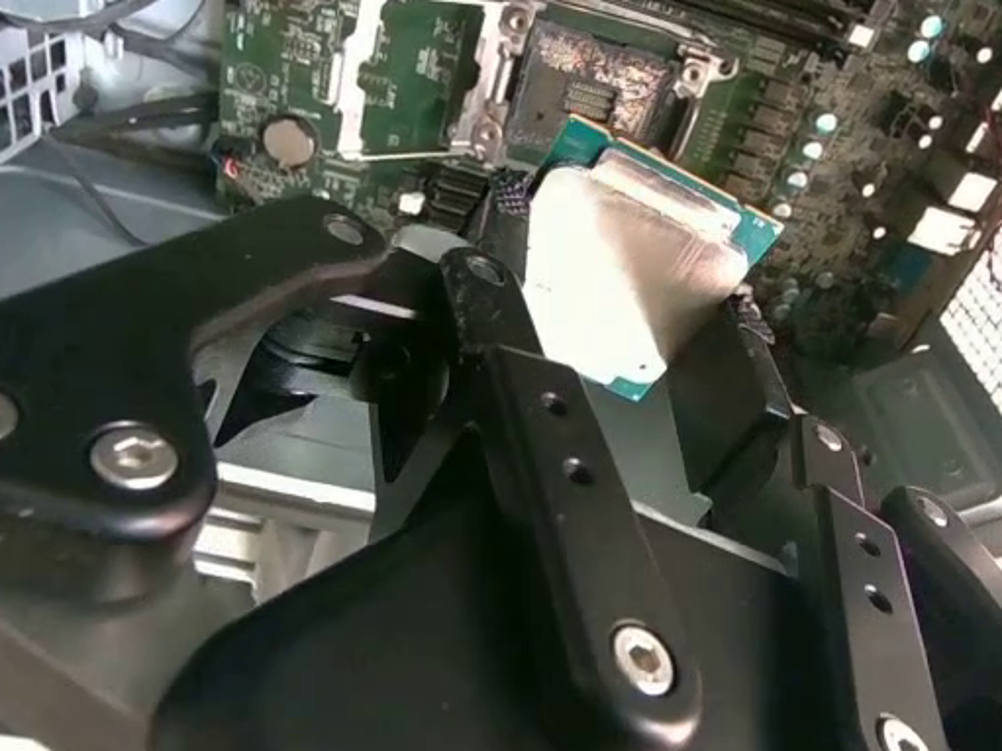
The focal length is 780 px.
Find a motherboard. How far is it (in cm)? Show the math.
Position in the image: (777, 22)
Endpoints: (222, 88), (989, 88)
Apparent size = 989 - 222 = 767 px
Real size ~ 30.0 cm
Depth = focal length * real size / apparent size = 780 * 30.0 / 767 = 30.5 cm
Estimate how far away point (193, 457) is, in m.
0.063
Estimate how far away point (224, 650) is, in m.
0.057
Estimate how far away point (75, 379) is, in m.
0.064
